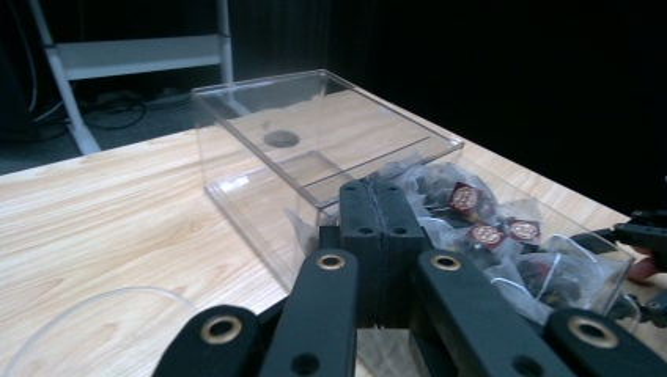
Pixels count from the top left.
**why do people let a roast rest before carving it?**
resting helps the meat hold on to its juices when it's sliced.

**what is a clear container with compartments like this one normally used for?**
it's used for storing and organizing small items.

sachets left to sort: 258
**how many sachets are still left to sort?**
there are 258 sachets left to sort.

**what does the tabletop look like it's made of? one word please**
wood

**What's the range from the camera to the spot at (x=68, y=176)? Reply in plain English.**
That's 35.5 centimetres.

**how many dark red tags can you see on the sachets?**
three tags

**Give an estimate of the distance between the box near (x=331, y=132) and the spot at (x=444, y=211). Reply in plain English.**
It's about 20.5 centimetres.

